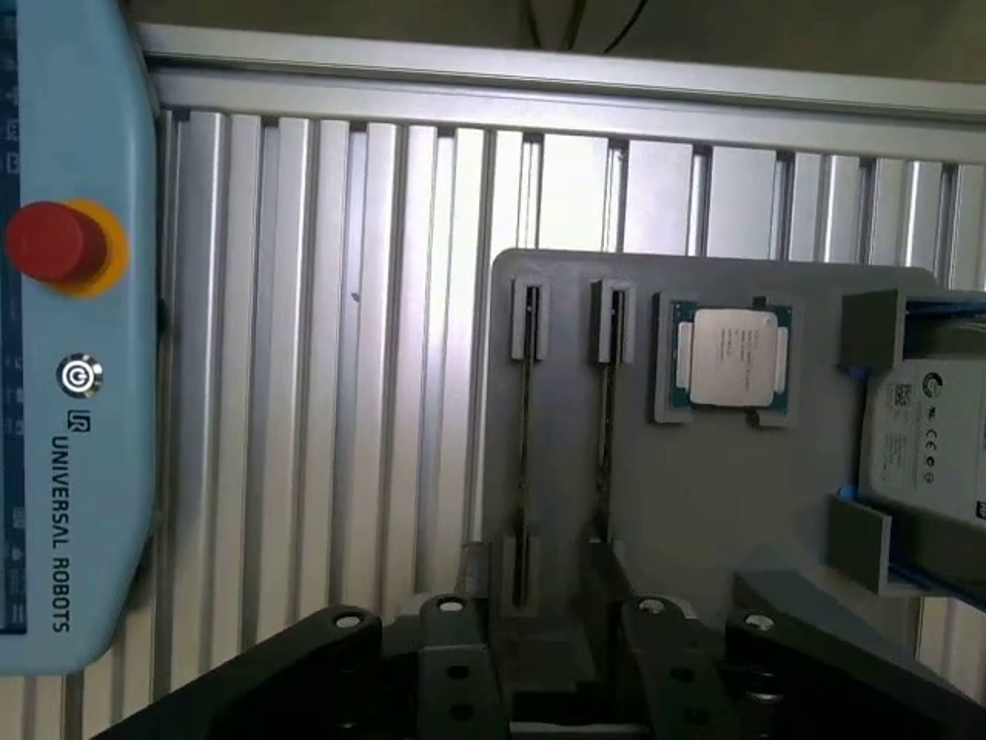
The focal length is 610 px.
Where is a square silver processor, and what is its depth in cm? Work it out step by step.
Position in the image: (731, 350)
Edges: (679, 355), (779, 359)
Span in the image = √((779 - 679)² + (359 - 355)²) = 100 px
Real span ≈ 4.5 cm
Distance from the camera = focal length · real span / span in the image = 610 · 4.5 / 100 = 27.4 cm
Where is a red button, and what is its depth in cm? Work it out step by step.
Position in the image: (56, 245)
Edges: (57, 204), (57, 282)
Span in the image = 282 - 204 = 78 px
Real span ≈ 2.8 cm
Distance from the camera = focal length · real span / span in the image = 610 · 2.8 / 78 = 21.9 cm
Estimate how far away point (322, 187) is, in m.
0.276
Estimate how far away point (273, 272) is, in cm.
27.7
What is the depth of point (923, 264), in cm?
28.6
